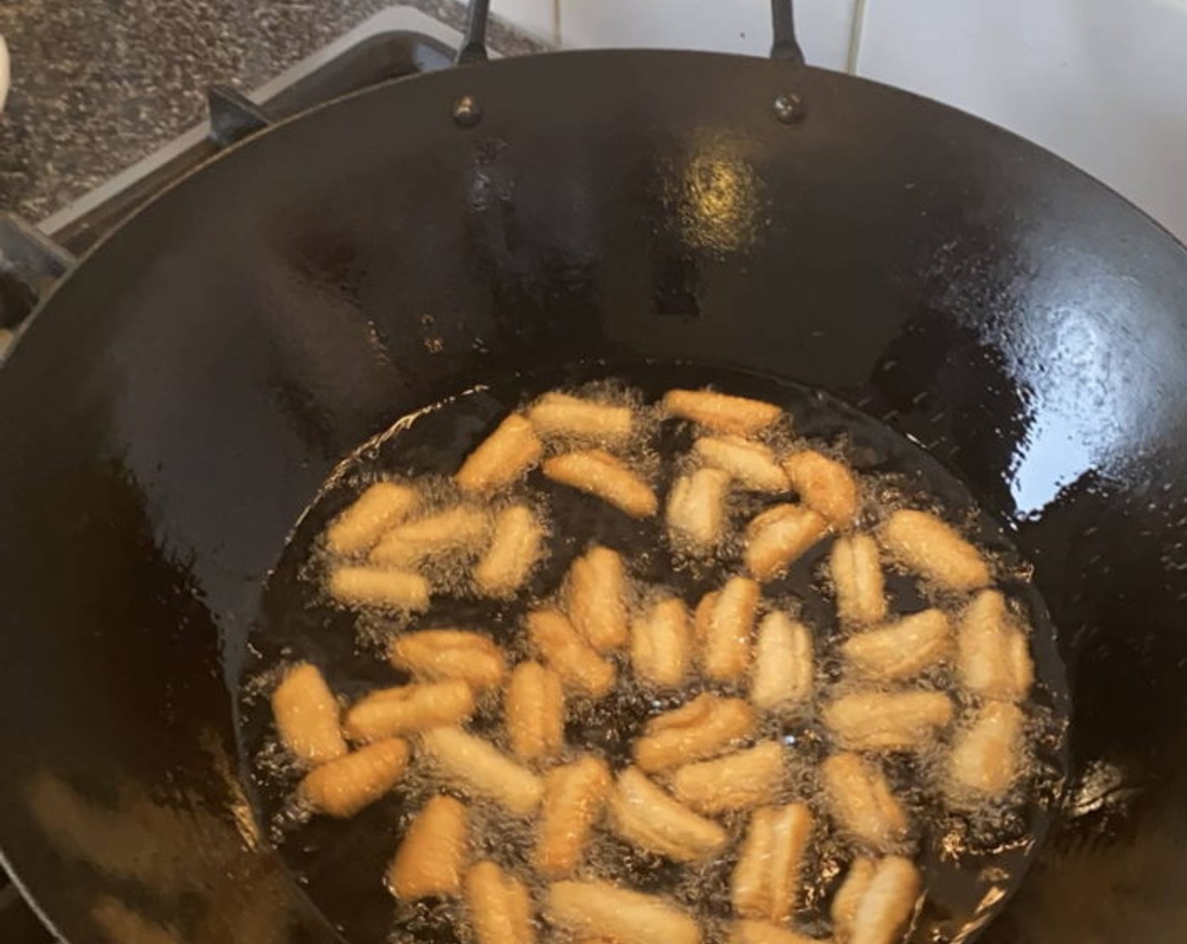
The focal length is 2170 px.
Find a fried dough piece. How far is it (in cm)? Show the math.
Position in the image: (887, 719)
Edge pixels: (825, 725), (951, 712)
Apparent span = sqrt((951 - 825)^2 + (725 - 712)^2) = 127 px
Actual span: about 4.2 cm
Distance = focal length * actual span / apparent span = 2170 * 4.2 / 127 = 71.8 cm
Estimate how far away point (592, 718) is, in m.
0.730
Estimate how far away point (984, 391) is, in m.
0.782
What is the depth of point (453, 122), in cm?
76.7
